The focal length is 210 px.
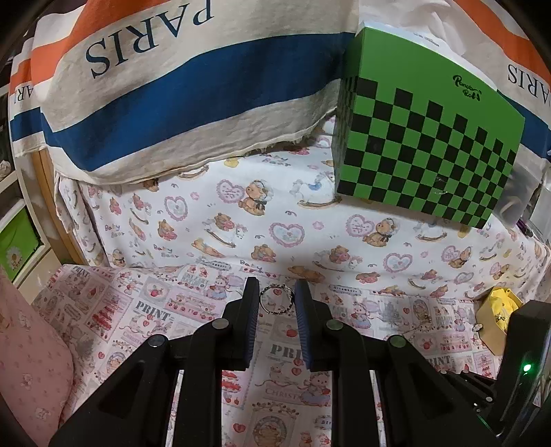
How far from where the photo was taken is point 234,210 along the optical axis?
221mm

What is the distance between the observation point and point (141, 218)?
10.19 inches

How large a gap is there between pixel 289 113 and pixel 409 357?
0.677 feet

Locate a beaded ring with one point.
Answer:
(276,301)

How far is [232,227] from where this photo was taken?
0.772ft

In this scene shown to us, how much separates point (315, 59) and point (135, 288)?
1.096ft

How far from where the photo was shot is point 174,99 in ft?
0.460

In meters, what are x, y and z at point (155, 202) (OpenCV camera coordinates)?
(-0.148, -0.034, 0.234)

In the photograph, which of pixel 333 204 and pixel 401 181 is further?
pixel 333 204

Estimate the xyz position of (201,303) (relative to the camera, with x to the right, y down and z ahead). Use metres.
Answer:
(-0.086, 0.088, 0.230)

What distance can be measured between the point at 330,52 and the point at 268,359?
11.79 inches

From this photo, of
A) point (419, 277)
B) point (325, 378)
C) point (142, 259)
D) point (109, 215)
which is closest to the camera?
point (325, 378)

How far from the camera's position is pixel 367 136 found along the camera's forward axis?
0.128m

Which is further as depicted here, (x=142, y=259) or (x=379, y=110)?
(x=142, y=259)

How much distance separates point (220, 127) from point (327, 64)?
4.70 inches

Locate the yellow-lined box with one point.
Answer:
(497,321)

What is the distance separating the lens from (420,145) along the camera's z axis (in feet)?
0.391

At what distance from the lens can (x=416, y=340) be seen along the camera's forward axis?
0.624 feet

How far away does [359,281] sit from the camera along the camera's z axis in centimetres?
25.2
